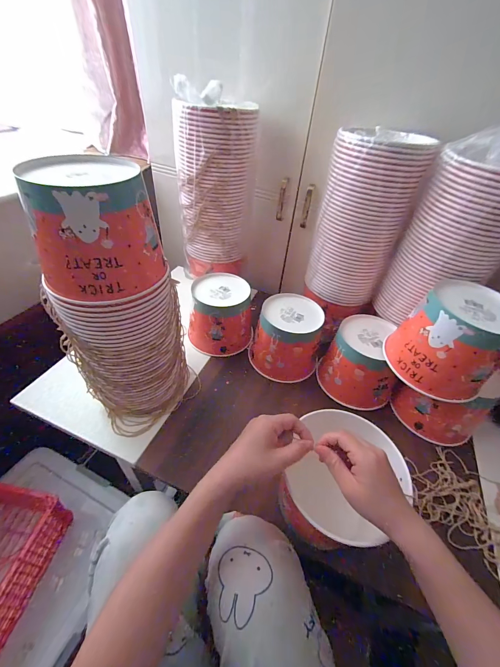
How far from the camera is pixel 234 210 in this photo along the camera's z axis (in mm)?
647

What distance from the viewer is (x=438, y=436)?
0.548 metres

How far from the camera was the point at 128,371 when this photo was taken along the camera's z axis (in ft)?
1.506

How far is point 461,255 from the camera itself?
1.499ft

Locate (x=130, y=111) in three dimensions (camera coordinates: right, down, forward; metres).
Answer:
(-0.406, -0.749, 0.946)

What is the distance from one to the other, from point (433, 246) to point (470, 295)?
99mm

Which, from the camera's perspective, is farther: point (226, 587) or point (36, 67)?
point (36, 67)

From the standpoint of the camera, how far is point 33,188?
29.0 cm

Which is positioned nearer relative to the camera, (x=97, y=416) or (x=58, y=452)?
(x=97, y=416)

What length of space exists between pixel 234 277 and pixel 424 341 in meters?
0.423

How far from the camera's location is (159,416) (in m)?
0.547

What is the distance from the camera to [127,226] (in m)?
0.335

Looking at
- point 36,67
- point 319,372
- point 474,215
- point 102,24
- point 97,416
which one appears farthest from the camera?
point 36,67

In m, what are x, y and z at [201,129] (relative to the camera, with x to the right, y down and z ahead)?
(-0.091, -0.387, 0.530)

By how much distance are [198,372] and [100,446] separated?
0.230m

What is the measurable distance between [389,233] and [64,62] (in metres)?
1.741

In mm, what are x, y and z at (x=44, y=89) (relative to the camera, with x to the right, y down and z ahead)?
(-971, -1151, 1320)

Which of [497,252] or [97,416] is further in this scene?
[97,416]

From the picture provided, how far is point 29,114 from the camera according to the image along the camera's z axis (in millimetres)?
1324

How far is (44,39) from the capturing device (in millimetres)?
1271

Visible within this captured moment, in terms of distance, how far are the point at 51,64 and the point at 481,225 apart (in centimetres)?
187.6

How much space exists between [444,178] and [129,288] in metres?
0.493

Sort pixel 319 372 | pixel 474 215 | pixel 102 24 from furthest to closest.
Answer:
1. pixel 102 24
2. pixel 319 372
3. pixel 474 215
